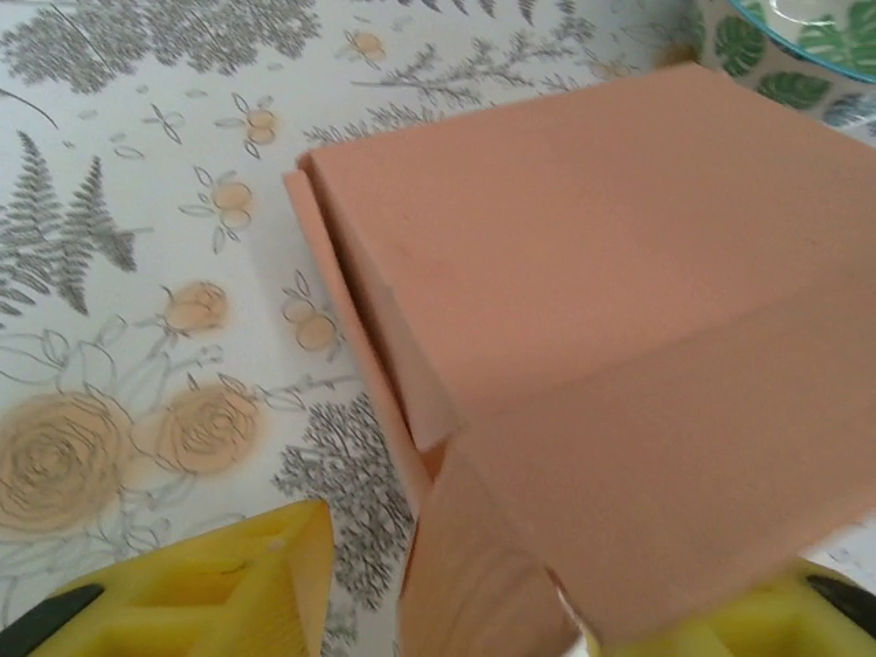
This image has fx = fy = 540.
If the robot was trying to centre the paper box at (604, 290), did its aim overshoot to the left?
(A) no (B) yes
(B)
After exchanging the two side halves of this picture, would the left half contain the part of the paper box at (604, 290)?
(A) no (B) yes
(B)
